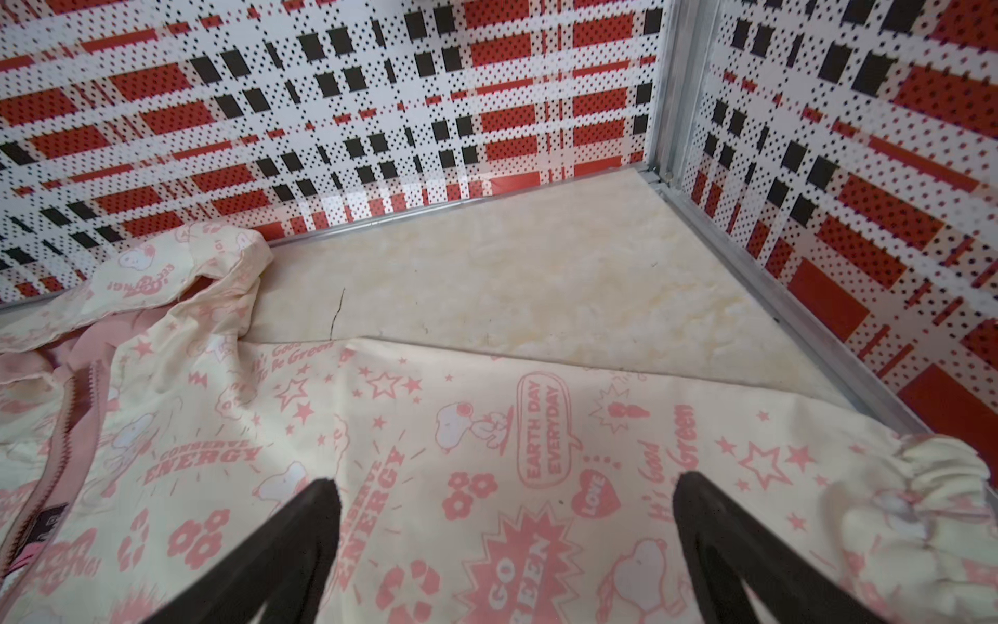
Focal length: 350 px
lateral gap to the jacket @ (485, 431): Left by 13 mm
the jacket @ (485, 431) observed depth: 236 mm
